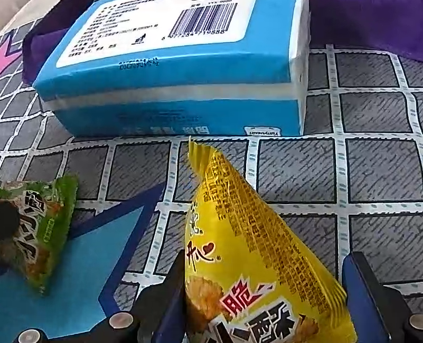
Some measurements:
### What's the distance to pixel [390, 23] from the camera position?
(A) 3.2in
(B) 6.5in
(B)

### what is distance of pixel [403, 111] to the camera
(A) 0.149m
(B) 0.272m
(A)

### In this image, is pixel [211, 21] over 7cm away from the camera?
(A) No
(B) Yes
(B)

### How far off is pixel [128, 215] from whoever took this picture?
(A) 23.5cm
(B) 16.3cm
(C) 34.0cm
(B)

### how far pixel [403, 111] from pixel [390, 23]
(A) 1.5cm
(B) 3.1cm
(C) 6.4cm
(C)

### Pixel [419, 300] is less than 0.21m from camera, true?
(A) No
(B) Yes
(B)

